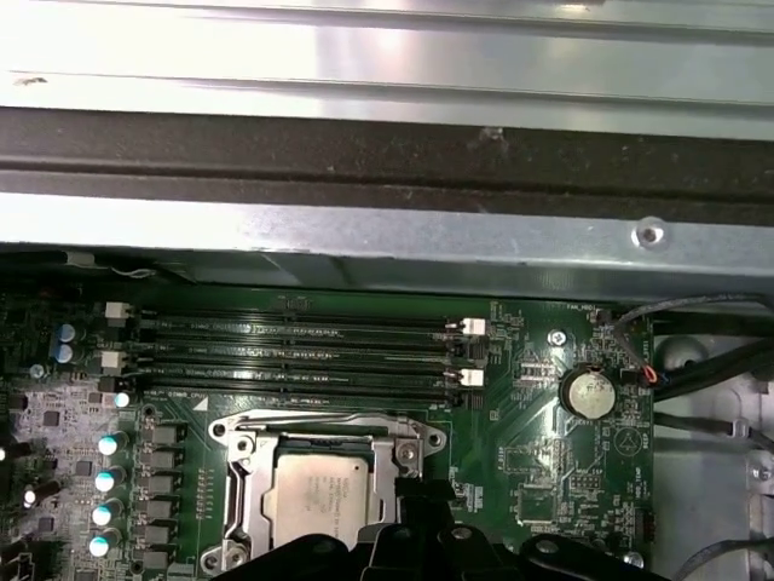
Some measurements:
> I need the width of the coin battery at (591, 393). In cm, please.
2.4
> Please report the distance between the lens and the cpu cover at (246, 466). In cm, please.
20.4
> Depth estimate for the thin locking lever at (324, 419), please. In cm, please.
20.6
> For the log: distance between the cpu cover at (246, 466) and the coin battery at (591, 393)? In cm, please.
15.1
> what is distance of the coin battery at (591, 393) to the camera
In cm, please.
20.4
